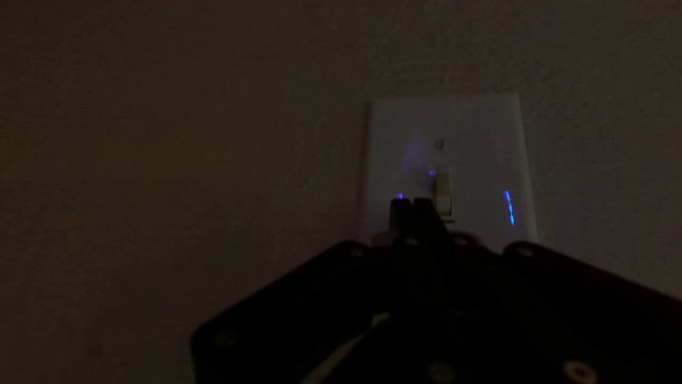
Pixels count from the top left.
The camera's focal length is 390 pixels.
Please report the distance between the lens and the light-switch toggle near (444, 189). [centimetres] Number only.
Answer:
19
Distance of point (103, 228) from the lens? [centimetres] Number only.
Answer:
23
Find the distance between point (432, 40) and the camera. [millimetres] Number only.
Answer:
239
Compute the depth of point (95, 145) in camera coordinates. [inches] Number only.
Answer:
10
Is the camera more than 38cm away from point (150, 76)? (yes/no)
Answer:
no
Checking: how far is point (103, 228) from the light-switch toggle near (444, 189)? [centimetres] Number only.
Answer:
20
